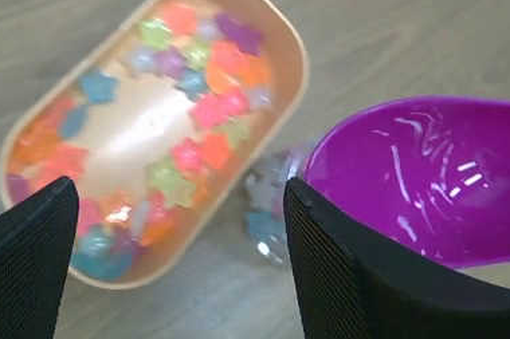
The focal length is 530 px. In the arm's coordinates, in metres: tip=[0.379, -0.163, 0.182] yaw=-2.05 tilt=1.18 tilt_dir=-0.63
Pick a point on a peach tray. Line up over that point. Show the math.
Peach tray: pixel (140, 115)
Where the gripper would land: (93, 228)
Offset right in the image ≈ 0.024 m
Offset up in the image ≈ 0.067 m
Image right, in the arm's axes = (cos(yaw), sin(yaw)) = (cos(-2.05), sin(-2.05)) = (-0.461, -0.887)
Image up, in the arm's axes = (-sin(yaw), cos(yaw)) = (0.887, -0.461)
Move = offset right × image right + offset up × image up = 0.024 × (-0.461, -0.887) + 0.067 × (0.887, -0.461) = (0.048, -0.052) m
Target = tip + move = (0.379, -0.163) + (0.048, -0.052) = (0.427, -0.215) m
Length of the move = √(0.048² + (-0.052)²) = 0.071 m
Lined up before the move (within 0.02 m)? 0.071 ≥ 0.02, so no
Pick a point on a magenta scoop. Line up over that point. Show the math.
Magenta scoop: pixel (471, 181)
Where the gripper would land: (93, 228)
Offset right in the image ≈ 0.125 m
Offset up in the image ≈ 0.011 m
Image right, in the arm's axes = (cos(yaw), sin(yaw)) = (cos(-2.05), sin(-2.05)) = (-0.461, -0.887)
Image up, in the arm's axes = (-sin(yaw), cos(yaw)) = (0.887, -0.461)
Move = offset right × image right + offset up × image up = 0.125 × (-0.461, -0.887) + 0.011 × (0.887, -0.461) = (-0.048, -0.116) m
Target = tip + move = (0.379, -0.163) + (-0.048, -0.116) = (0.331, -0.279) m
Length of the move = √((-0.048)² + (-0.116)²) = 0.126 m
Lined up before the move (within 0.02 m)? 0.126 ≥ 0.02, so no
